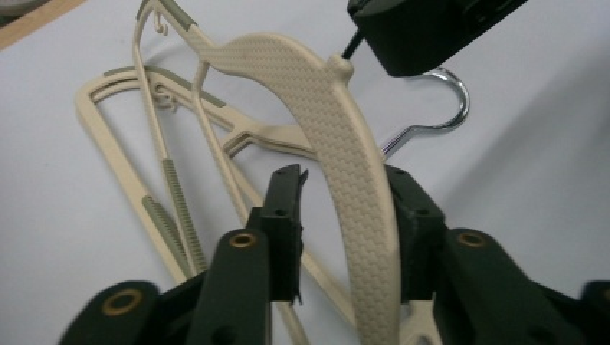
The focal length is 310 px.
Operator: Let me know whether pixel (522, 170) is farther from the camera than 22 cm.
Robot: No.
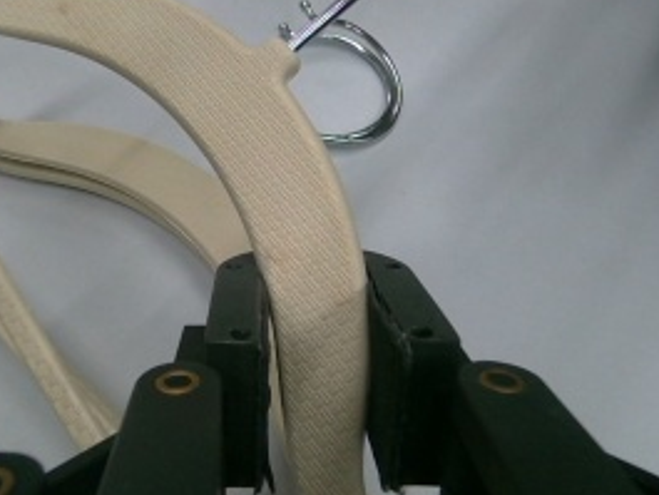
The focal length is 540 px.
Operator: Let me know whether pixel (488, 152) is farther from the camera than 10 cm.
Robot: Yes.
